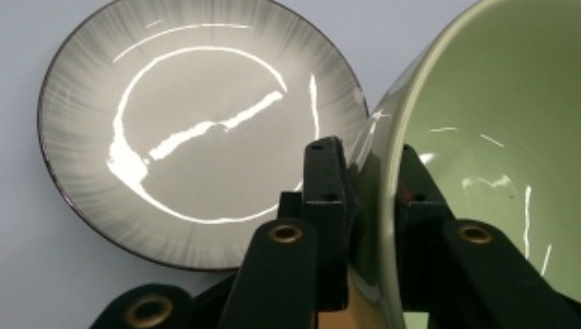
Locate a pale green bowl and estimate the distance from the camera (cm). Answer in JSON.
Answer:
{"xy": [561, 141], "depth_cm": 17.8}

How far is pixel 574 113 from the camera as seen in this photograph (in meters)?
0.170

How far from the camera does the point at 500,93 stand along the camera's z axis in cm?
17.3

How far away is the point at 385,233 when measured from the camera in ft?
0.261

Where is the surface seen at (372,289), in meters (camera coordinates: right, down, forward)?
(0.017, 0.026, 0.083)

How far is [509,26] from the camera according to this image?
14.0cm

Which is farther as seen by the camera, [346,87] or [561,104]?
[346,87]

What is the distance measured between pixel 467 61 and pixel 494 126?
0.137 ft

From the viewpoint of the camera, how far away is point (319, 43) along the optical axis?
36.4 cm

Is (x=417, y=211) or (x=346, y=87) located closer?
(x=417, y=211)

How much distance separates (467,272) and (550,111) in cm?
15.0

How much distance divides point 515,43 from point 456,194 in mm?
71

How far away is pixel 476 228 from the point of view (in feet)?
0.237

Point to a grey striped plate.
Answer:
(184, 115)

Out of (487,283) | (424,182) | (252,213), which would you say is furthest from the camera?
(252,213)

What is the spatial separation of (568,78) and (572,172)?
4.6 cm

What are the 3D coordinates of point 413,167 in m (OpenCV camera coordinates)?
(0.028, 0.001, 0.091)

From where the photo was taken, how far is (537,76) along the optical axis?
165 millimetres

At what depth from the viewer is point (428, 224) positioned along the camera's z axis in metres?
0.077
